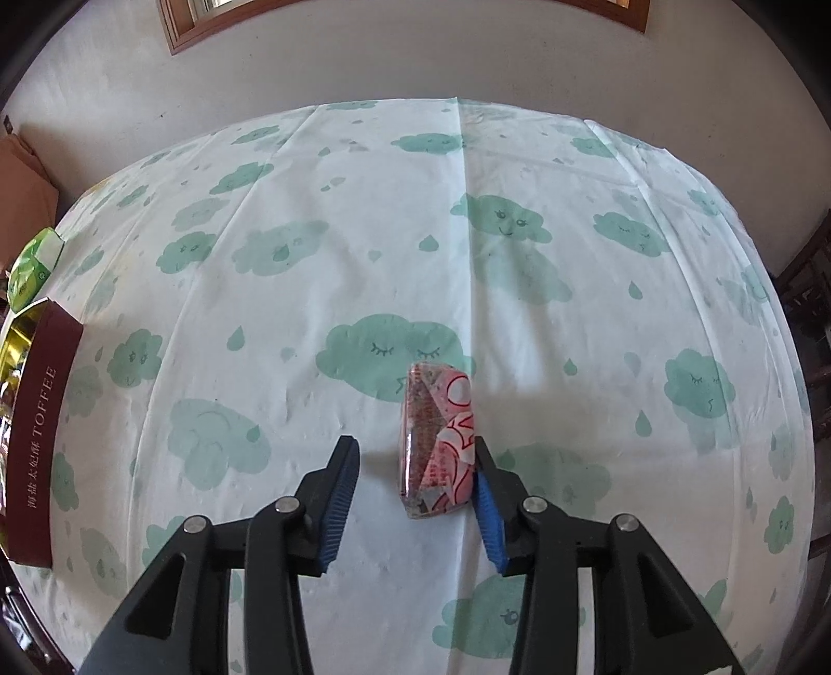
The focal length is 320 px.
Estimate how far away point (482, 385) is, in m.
0.140
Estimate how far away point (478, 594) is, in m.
0.101
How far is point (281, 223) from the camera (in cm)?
19.7
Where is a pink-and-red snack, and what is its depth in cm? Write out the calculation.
Position in the image: (437, 430)
Edge pixels: (402, 439), (474, 440)
Span in the image = sqrt((474 - 402)^2 + (440 - 439)^2) = 72 px
Real span: about 2.4 cm
Depth = focal length * real span / span in the image = 320 * 2.4 / 72 = 10.7 cm
